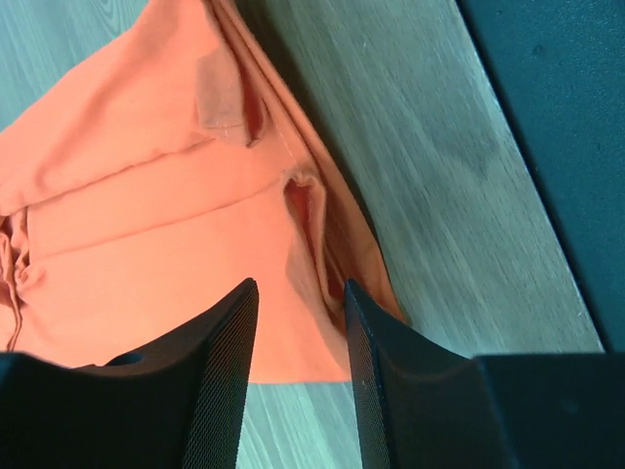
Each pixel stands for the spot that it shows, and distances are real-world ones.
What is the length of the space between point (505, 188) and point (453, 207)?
21 mm

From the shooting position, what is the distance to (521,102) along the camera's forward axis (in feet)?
0.457

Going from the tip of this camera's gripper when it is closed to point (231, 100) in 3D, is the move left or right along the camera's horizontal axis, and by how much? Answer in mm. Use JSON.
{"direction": "left", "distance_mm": 32}

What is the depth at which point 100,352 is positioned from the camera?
0.320 metres

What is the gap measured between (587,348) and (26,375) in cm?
16.6

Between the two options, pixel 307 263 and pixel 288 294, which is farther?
pixel 288 294

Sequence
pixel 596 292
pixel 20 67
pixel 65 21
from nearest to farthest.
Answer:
pixel 596 292 → pixel 65 21 → pixel 20 67

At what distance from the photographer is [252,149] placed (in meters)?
0.206

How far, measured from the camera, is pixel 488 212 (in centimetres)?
15.0

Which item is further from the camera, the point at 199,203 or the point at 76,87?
the point at 76,87

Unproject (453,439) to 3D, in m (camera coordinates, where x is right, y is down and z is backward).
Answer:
(0.015, 0.021, -0.040)

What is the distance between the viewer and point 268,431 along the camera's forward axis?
0.757 ft

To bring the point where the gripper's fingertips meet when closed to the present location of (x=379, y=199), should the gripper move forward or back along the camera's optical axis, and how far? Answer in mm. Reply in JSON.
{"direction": "forward", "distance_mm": 24}

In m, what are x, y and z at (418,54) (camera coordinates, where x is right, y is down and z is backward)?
(0.042, -0.076, -0.156)

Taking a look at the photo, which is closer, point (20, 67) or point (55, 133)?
point (55, 133)

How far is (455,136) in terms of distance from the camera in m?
0.153

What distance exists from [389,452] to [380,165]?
0.414ft

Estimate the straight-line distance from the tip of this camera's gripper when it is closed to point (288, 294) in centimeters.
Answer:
6.0

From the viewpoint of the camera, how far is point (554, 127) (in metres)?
0.135

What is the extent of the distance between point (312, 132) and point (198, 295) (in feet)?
0.442

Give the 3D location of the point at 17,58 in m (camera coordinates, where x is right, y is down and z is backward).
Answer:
(-0.263, -0.160, -0.334)

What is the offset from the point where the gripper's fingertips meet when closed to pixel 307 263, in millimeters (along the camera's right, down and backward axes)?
(2, -6, -16)

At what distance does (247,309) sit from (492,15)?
0.139 meters

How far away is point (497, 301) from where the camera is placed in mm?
153

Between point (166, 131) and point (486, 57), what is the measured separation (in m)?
0.177

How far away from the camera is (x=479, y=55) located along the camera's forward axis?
14.5 centimetres

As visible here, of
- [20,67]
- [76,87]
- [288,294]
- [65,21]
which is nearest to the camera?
[288,294]
